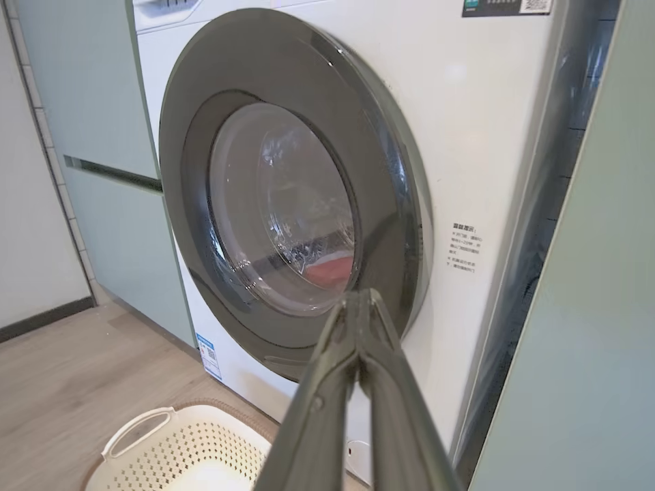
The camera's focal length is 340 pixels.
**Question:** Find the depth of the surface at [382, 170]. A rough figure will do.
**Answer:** Depth: 33 cm.

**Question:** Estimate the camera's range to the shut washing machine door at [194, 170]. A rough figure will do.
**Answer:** 57 cm.

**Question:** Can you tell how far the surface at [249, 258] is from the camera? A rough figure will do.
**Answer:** 60 cm, roughly.

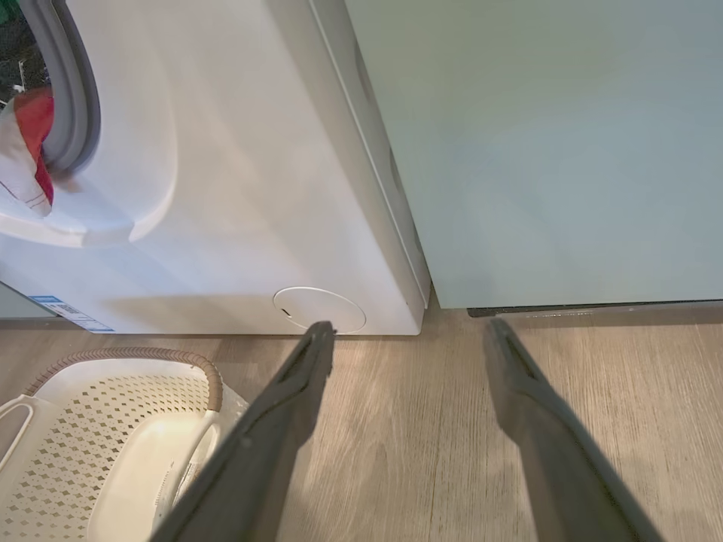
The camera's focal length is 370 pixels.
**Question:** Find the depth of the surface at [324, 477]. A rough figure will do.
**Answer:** Depth: 42 cm.

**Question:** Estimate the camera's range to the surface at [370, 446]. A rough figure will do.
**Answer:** 42 cm.

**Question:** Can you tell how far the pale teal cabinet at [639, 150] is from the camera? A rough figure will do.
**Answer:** 21 cm, roughly.

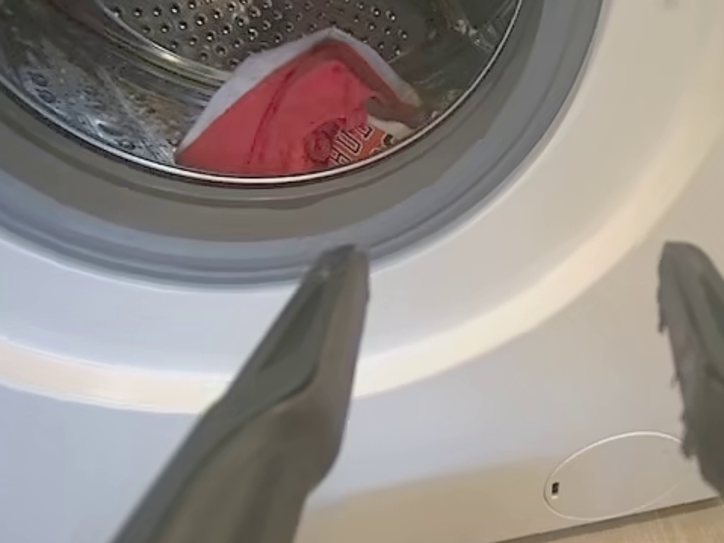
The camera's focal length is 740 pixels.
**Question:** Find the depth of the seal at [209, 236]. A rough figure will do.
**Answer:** Depth: 42 cm.

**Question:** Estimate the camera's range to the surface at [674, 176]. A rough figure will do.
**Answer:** 37 cm.

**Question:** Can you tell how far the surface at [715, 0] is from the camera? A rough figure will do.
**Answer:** 32 cm, roughly.

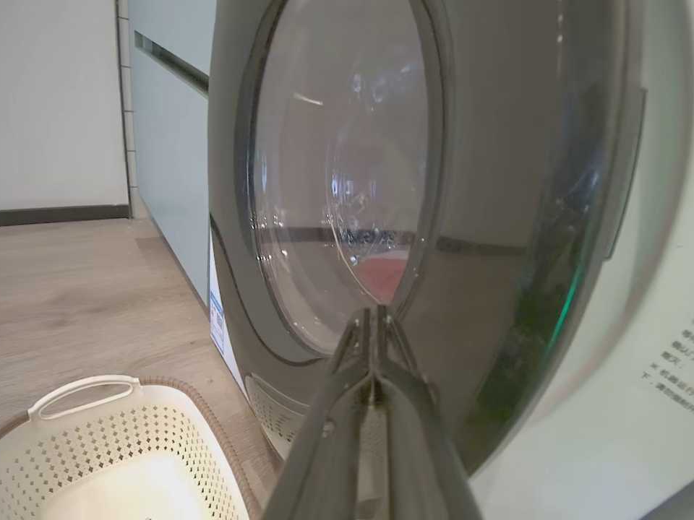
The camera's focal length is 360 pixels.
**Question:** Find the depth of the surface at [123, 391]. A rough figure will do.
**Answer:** Depth: 48 cm.

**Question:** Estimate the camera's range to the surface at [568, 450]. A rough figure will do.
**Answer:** 19 cm.

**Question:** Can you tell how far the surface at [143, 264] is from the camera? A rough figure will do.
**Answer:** 98 cm, roughly.

